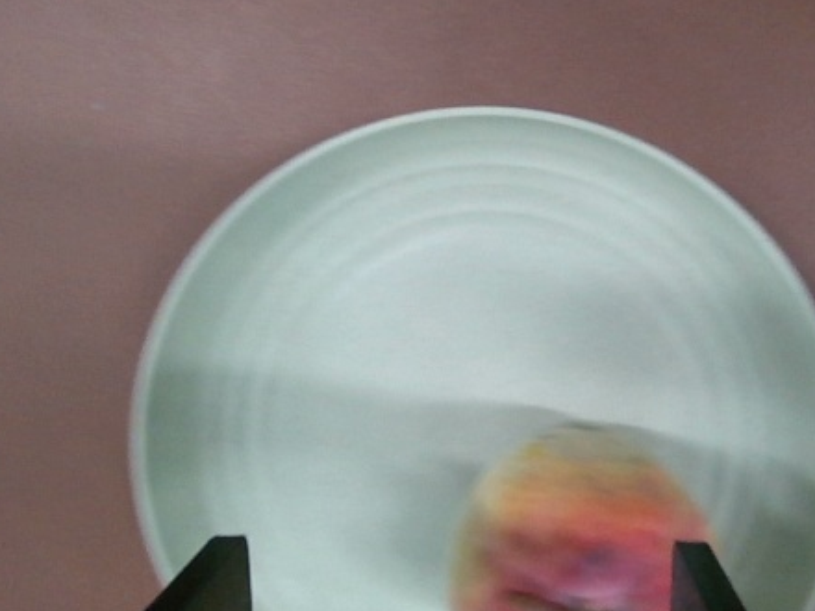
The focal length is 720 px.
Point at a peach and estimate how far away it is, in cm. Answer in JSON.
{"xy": [593, 543], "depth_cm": 22.7}
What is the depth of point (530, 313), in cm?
24.0
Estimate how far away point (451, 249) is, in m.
0.24
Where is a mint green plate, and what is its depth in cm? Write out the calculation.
Pixel: (449, 284)
Edge pixels: (153, 562), (799, 281)
Size in the image = sqrt((799 - 153)^2 + (562 - 281)^2) = 704 px
Real size: about 23.0 cm
Depth = focal length * real size / size in the image = 720 * 23.0 / 704 = 23.5 cm
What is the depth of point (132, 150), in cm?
24.6
